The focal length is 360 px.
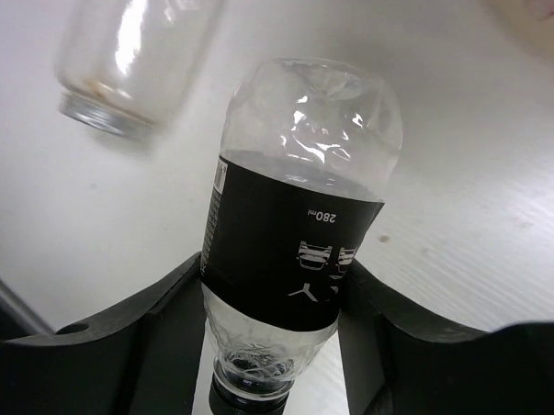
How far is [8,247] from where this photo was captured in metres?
0.31

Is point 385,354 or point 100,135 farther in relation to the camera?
point 100,135

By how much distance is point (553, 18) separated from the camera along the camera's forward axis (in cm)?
17.0

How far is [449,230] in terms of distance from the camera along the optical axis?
21.2cm

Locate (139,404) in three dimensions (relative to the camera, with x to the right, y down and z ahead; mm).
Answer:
(-29, 41, 76)

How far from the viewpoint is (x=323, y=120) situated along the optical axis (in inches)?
4.78

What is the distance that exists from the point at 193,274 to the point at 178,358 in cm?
2.7

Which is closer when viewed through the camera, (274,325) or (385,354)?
(385,354)

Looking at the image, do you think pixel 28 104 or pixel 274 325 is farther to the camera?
pixel 28 104

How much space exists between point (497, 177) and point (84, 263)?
29.5cm

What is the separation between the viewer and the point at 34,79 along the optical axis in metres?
0.30

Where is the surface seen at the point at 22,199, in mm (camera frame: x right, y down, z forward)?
(-212, -6, 304)

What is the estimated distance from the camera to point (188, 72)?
25.2 cm

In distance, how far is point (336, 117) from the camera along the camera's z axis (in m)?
0.12

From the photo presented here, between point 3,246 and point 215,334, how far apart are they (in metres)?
0.28

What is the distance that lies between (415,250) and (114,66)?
0.22m

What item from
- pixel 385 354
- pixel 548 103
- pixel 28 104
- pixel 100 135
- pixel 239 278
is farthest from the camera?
pixel 28 104

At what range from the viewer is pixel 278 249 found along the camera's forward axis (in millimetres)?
105

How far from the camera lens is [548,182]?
198mm

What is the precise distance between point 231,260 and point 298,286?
0.02m

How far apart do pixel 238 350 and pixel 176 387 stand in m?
0.03

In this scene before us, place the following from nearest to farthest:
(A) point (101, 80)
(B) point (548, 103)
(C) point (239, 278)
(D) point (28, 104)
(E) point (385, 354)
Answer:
(E) point (385, 354), (C) point (239, 278), (B) point (548, 103), (A) point (101, 80), (D) point (28, 104)

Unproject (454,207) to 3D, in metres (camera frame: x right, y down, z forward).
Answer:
(0.105, 0.000, 0.212)
